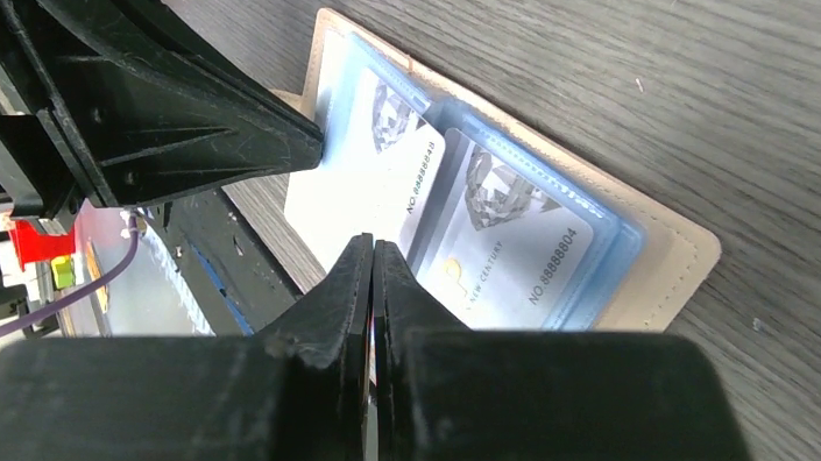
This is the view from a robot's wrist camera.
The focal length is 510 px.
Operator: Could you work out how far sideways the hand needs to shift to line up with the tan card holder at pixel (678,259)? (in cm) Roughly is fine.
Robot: 7 cm right
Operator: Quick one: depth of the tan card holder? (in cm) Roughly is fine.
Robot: 11 cm
